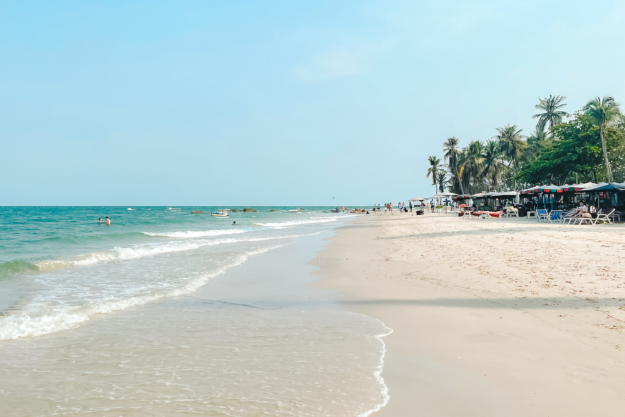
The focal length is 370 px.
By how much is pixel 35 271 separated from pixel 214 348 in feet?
34.0

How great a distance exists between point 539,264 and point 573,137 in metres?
36.5

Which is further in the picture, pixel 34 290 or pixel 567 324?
pixel 34 290

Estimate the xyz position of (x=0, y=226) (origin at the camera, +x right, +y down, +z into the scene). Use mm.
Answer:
(-30891, 1747, 36500)

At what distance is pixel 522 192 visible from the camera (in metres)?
29.5

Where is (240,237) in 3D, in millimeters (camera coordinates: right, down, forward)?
(-4567, 1835, 23484)

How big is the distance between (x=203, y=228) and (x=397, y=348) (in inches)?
1196

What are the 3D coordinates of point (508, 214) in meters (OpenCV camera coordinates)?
(17.15, 0.53, 32.28)

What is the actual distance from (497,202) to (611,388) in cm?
5431

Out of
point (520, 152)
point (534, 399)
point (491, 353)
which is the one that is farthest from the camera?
point (520, 152)

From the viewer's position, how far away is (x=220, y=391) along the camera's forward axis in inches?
135

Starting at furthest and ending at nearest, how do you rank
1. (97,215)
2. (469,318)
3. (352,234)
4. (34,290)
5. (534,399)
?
1. (97,215)
2. (352,234)
3. (34,290)
4. (469,318)
5. (534,399)

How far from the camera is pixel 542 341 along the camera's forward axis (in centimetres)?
439

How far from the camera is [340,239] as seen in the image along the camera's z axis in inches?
792

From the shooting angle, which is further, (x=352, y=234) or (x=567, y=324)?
(x=352, y=234)

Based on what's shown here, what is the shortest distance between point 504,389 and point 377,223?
31148mm

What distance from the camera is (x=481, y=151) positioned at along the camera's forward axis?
6562 centimetres

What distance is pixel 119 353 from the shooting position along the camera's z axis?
4500 mm

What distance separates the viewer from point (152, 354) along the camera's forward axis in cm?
443

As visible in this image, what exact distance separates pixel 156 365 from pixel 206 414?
4.43 ft

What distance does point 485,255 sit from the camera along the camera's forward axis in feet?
34.9

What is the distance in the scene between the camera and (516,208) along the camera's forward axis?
34812 mm

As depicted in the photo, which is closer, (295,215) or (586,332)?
(586,332)
